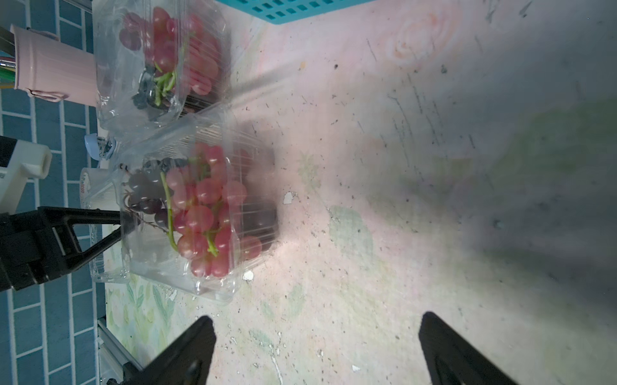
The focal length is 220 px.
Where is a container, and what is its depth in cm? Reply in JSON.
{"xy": [196, 183], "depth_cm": 16.2}
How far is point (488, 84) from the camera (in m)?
0.118
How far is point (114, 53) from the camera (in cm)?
23.0
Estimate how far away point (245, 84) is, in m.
0.222
